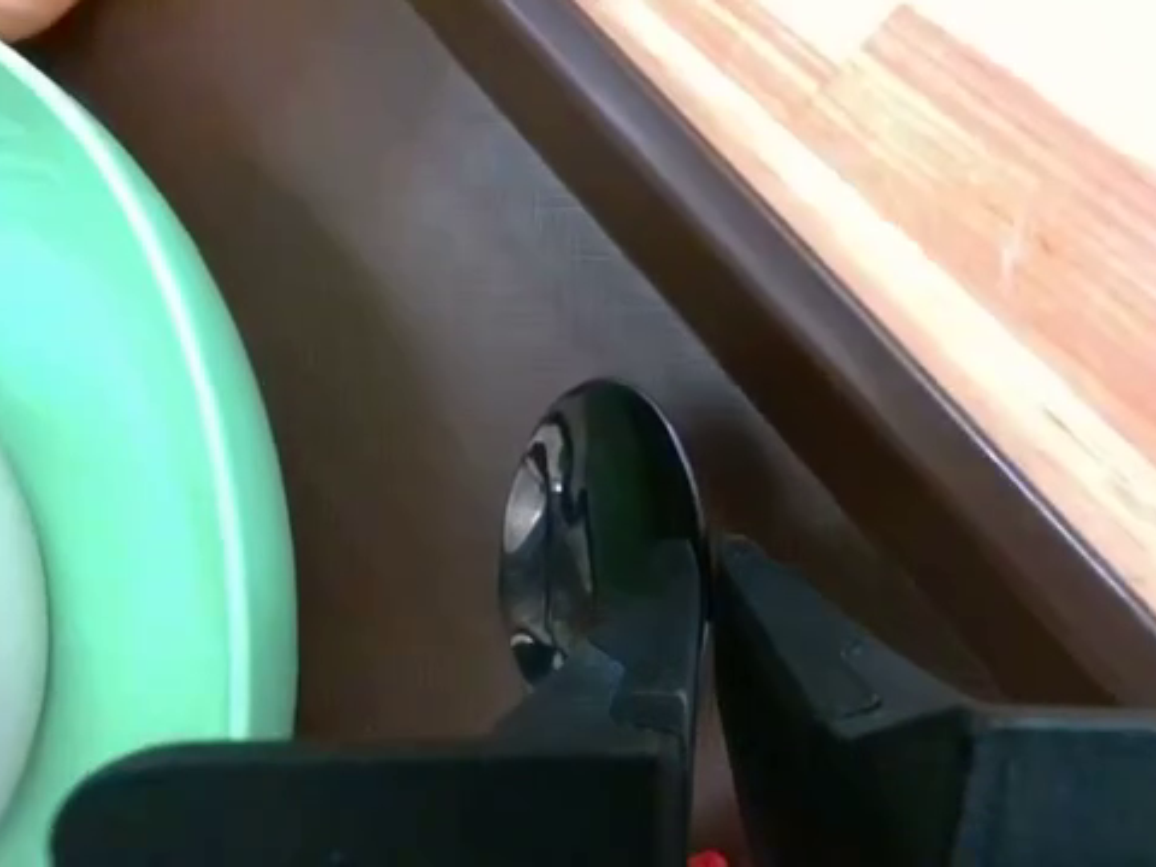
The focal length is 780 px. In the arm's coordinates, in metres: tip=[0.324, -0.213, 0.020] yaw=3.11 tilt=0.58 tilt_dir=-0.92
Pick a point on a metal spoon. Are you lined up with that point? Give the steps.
Metal spoon: pixel (591, 521)
Where the gripper would land: (740, 555)
Offset right in the image ~ -0.019 m
Offset up in the image ~ 0.005 m
Image right, in the arm's axes = (cos(yaw), sin(yaw)) = (cos(3.11), sin(3.11)) = (-1.000, 0.032)
Image up, in the arm's axes = (-sin(yaw), cos(yaw)) = (-0.032, -1.000)
Move = offset right * image right + offset up * image up = -0.019 * (-1.000, 0.032) + 0.005 * (-0.032, -1.000) = (0.019, -0.006) m
Target = tip + move = (0.324, -0.213) + (0.019, -0.006) = (0.343, -0.219) m
Length of the move = sqrt(0.019**2 + (-0.006)**2) = 0.01992 m
Lined up (within 0.02 m)? 0.01992 < 0.02, so yes
